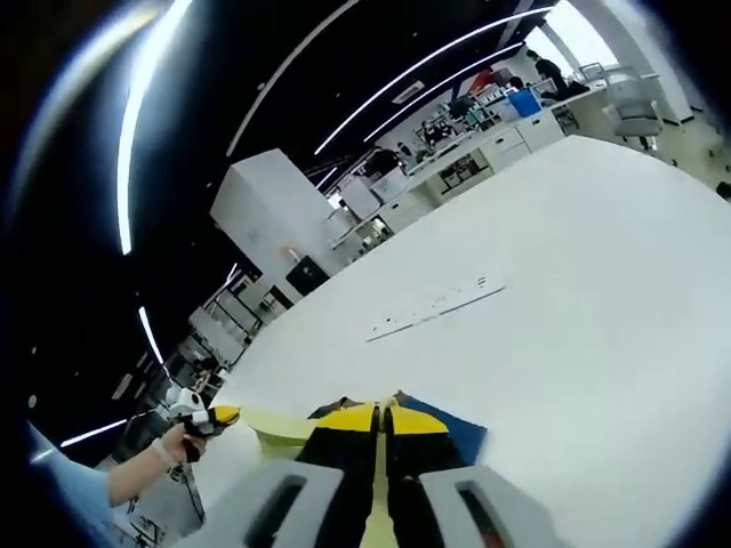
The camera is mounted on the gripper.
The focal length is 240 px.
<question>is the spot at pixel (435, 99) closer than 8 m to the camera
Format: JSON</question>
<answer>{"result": true}</answer>
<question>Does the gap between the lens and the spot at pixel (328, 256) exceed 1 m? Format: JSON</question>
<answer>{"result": true}</answer>
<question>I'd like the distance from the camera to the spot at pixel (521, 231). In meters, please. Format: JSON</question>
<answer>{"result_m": 0.37}</answer>
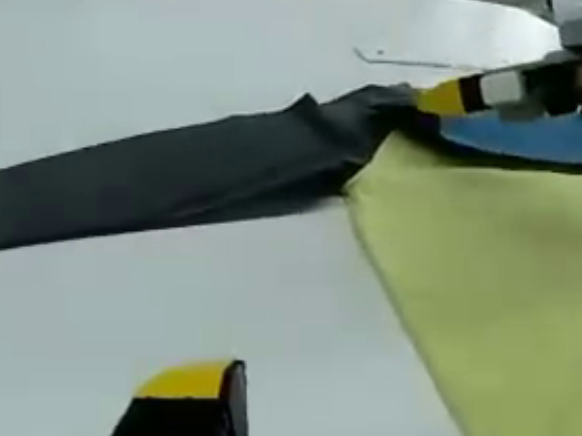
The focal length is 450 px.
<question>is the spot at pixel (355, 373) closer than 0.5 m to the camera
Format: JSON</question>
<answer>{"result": true}</answer>
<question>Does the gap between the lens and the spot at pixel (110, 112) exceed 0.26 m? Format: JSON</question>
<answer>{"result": true}</answer>
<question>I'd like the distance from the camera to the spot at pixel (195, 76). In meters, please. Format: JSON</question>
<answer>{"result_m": 0.45}</answer>
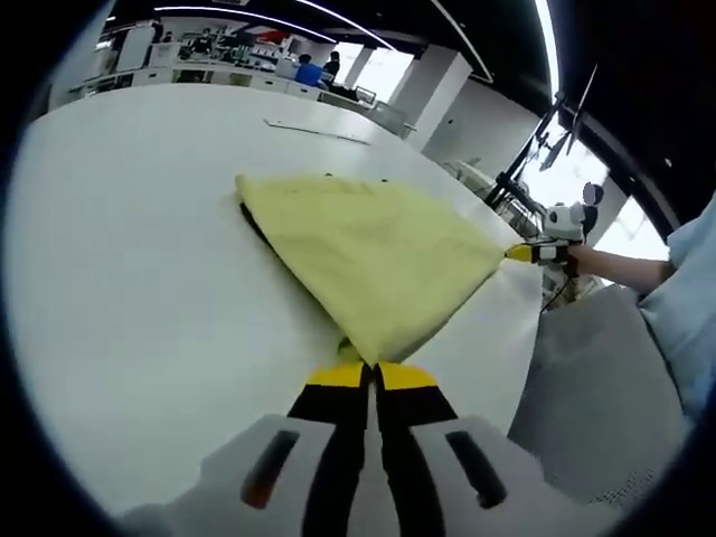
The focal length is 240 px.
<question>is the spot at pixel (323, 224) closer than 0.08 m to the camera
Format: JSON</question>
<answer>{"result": false}</answer>
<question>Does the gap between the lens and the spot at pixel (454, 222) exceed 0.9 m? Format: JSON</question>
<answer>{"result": false}</answer>
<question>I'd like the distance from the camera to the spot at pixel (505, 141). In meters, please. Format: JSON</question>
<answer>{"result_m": 3.83}</answer>
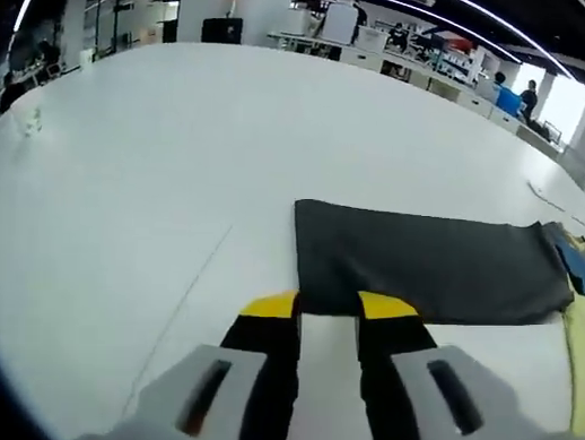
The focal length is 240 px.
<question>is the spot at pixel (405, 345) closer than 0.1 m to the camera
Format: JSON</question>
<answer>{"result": true}</answer>
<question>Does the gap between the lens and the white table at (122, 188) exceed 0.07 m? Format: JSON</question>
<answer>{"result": true}</answer>
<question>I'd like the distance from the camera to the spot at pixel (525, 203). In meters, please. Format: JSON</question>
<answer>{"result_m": 0.26}</answer>
